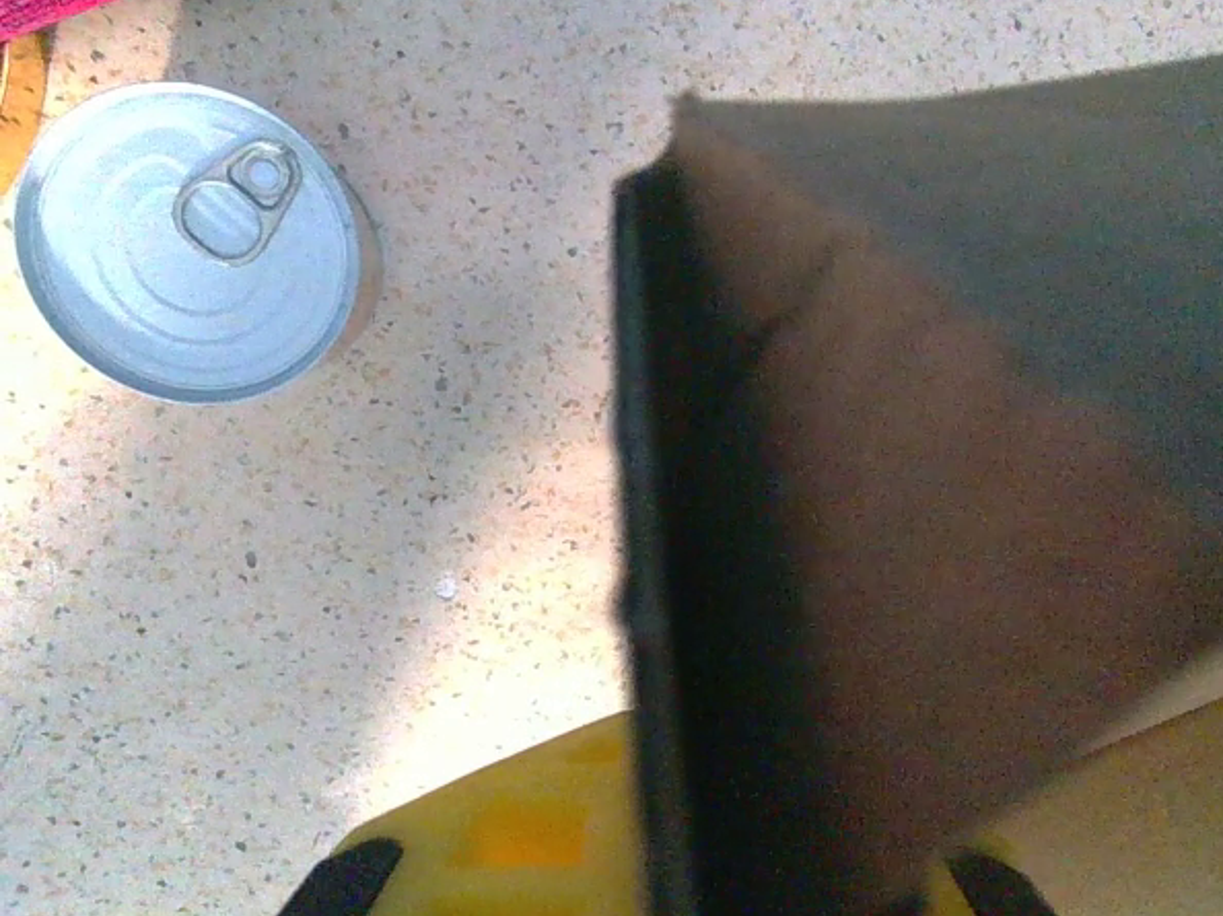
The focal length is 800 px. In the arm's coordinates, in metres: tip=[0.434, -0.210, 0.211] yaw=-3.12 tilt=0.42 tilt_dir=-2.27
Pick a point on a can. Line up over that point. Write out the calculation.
Can: pixel (198, 252)
Spot straight below the gripper: (512, 473)
Gap right in the picture ≈ -0.079 m
Gap up in the picture ≈ 0.069 m
Picture right, in the arm's axes = (cos(yaw), sin(yaw)) = (cos(-3.12), sin(-3.12)) = (-1.000, -0.022)
Picture up, in the arm's axes = (-sin(yaw), cos(yaw)) = (0.022, -1.000)
Move = gap right × picture right + gap up × picture up = -0.079 × (-1.000, -0.022) + 0.069 × (0.022, -1.000) = (0.081, -0.067) m
Target = tip + move = (0.434, -0.210) + (0.081, -0.067) = (0.515, -0.277) m
Distance to move = √(0.081² + (-0.067)²) = 0.105 m
Lined up to begin with (within 0.02 m)? 0.105 ≥ 0.02, so no
